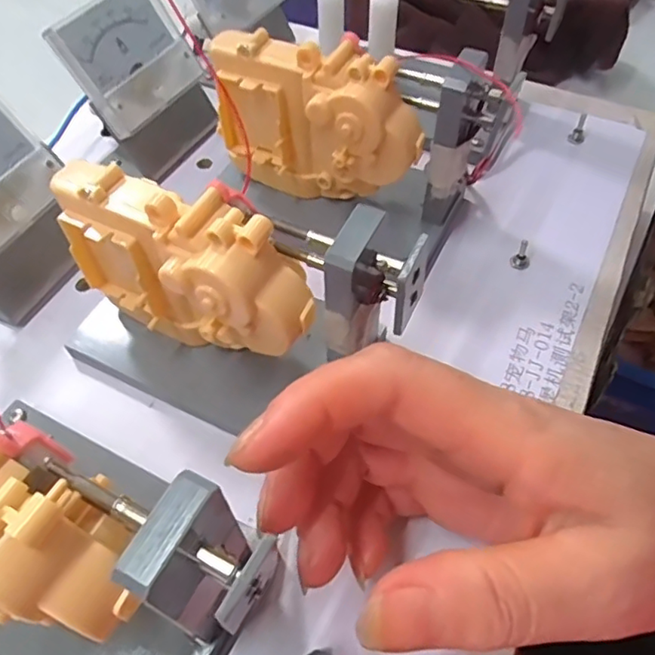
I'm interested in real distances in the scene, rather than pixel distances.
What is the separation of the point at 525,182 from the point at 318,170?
11.5 centimetres

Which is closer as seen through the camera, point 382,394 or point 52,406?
point 382,394

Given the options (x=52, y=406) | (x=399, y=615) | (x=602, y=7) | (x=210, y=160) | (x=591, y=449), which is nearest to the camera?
(x=399, y=615)

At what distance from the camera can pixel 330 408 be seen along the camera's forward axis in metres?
0.139

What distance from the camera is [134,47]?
0.973 ft

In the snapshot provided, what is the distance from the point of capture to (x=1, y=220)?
0.813ft

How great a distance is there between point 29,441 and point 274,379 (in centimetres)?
10.6

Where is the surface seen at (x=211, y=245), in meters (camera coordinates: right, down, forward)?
(-0.037, -0.026, 0.182)

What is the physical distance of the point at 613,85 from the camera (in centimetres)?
47.4

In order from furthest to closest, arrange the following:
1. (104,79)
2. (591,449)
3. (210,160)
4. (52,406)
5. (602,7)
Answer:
(602,7) → (210,160) → (104,79) → (52,406) → (591,449)

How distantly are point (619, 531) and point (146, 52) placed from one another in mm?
303

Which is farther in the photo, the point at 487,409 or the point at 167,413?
the point at 167,413

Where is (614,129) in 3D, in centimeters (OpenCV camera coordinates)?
(16.6, -11.5, 33.4)

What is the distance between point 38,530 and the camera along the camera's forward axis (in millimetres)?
130

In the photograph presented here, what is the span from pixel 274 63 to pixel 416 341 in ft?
0.437

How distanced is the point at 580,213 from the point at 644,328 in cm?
71.3

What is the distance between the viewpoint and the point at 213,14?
0.331m

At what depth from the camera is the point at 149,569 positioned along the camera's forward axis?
0.122 m

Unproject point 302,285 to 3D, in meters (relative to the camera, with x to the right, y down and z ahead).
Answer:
(-0.009, -0.014, 0.195)

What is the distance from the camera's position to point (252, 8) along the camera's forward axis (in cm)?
34.9

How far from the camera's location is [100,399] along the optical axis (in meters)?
0.239

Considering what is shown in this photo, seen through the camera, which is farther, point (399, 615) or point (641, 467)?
point (641, 467)

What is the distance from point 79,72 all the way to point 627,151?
0.948 feet
